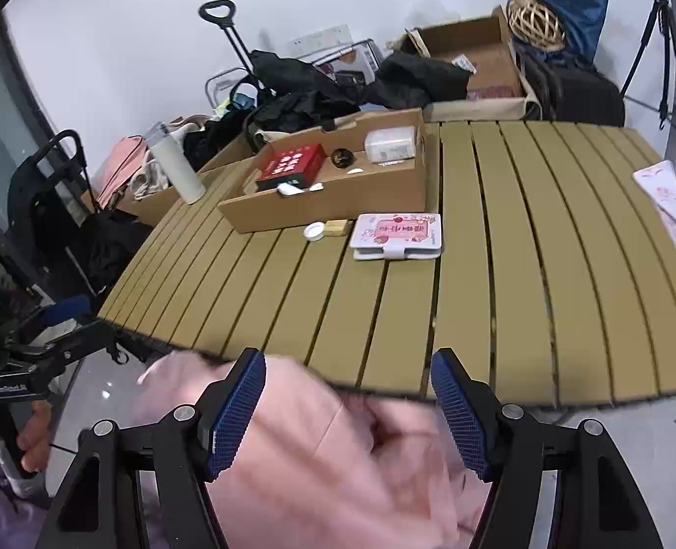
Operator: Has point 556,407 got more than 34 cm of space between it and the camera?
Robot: nope
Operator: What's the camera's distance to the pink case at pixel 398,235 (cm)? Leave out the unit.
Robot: 33.6
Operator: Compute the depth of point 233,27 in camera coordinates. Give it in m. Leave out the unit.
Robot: 0.710
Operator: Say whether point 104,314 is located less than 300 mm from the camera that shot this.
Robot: nope
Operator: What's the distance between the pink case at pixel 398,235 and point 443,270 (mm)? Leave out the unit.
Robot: 65
